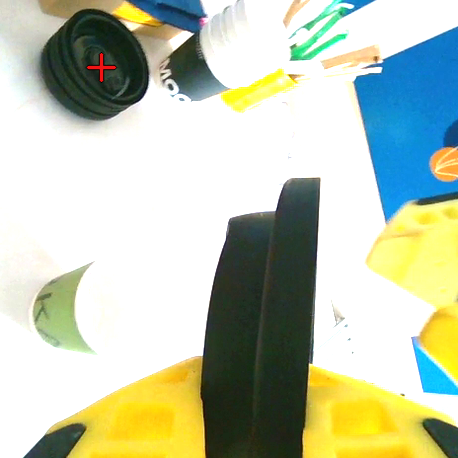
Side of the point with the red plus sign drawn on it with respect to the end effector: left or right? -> left
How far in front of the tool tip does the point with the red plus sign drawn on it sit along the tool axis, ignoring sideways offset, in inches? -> ~13.5 in
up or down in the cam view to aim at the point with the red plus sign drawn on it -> up
